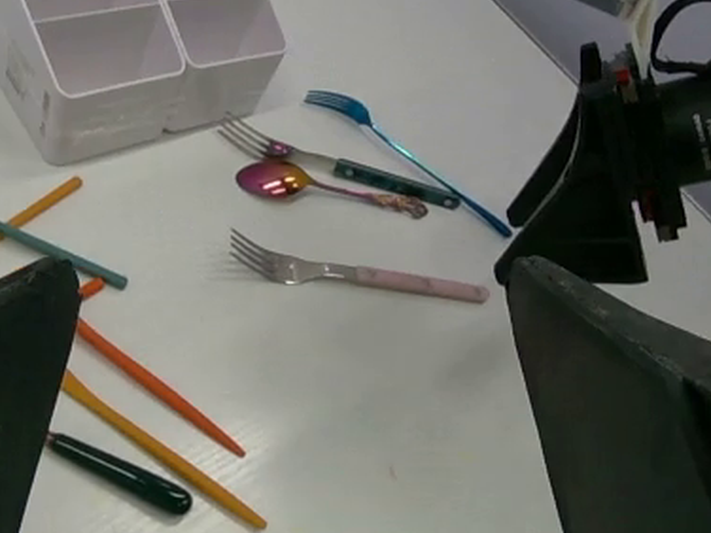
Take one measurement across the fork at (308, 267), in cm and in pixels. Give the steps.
Real size ≈ 16.4 cm
Opposite edges: (230, 250), (440, 298)
Size in pixels = sqrt((440 - 230)^2 + (298 - 250)^2) = 215 px
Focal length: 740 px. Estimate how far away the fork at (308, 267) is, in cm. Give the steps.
Distance = focal length * real size / size in pixels = 740 * 16.4 / 215 = 56.4 cm
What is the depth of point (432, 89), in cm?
72.6
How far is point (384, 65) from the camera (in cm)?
72.1
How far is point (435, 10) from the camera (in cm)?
82.6
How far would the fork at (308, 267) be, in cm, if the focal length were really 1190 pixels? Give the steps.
Distance = focal length * real size / size in pixels = 1190 * 16.4 / 215 = 90.8 cm
